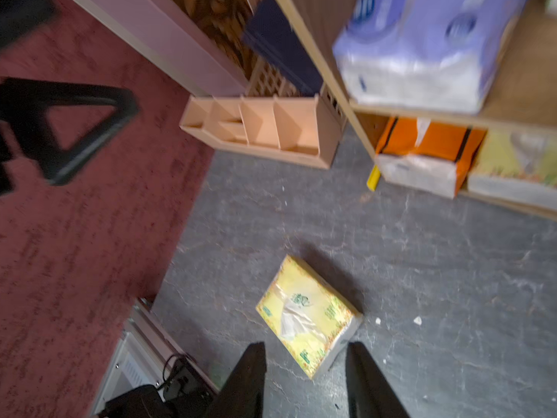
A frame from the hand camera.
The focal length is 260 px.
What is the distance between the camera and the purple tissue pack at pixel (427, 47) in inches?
6.1 inches
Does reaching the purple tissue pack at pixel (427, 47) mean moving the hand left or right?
right
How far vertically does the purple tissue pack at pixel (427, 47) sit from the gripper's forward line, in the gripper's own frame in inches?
up: 4.0 inches
